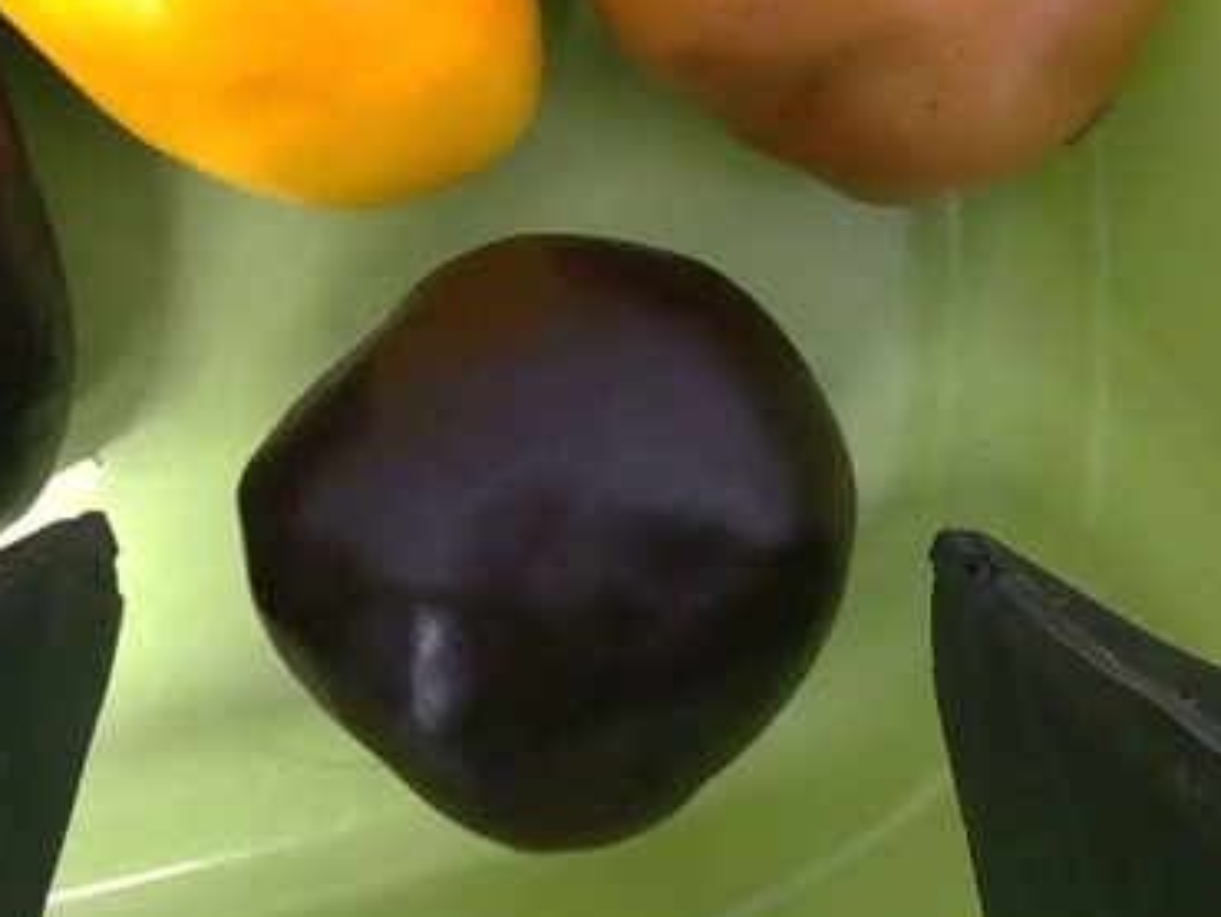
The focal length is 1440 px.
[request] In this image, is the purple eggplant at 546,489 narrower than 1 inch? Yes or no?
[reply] No.
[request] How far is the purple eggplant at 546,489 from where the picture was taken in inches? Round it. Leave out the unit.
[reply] 5
